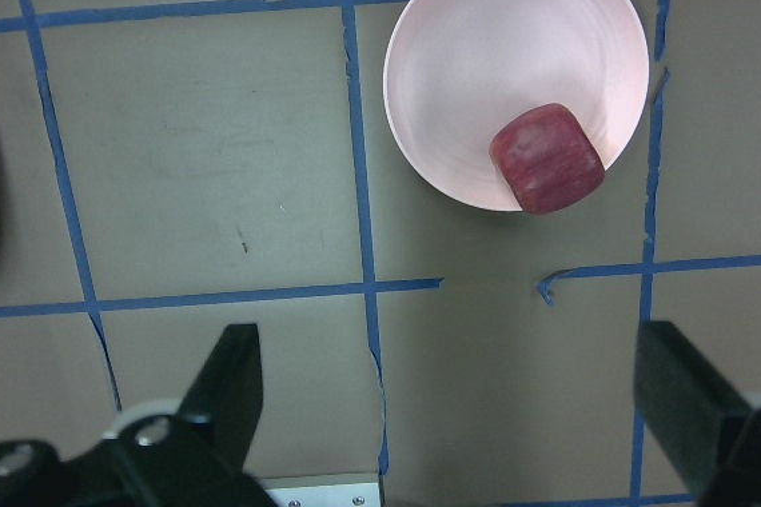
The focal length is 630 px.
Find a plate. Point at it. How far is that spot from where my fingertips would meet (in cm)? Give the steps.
Where the fingertips would meet: at (447, 335), depth ≈ 15.9 cm
Plate: at (498, 40), depth ≈ 47.4 cm
Ahead = object depth - fingertip depth = 47.4 - 15.9 = 31.5 cm
Right of the fingertips ≈ 6.2 cm
Down from the fingertips ≈ -14.8 cm
Total distance = √(ahead² + right² + down²) = √(31.5² + 6.2² + (-14.8)²) = 35.4 cm
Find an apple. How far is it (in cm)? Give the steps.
Position in the image: (546, 156)
Edges: (517, 118), (572, 205)
Span in pixels = √((572 - 517)² + (205 - 118)²) = 103 px
Physical span ≈ 7.3 cm
Depth = focal length × physical span / span in pixels = 630 × 7.3 / 103 = 44.7 cm
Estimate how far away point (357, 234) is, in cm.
51.9
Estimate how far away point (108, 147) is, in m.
0.494
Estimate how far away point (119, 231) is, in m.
0.514
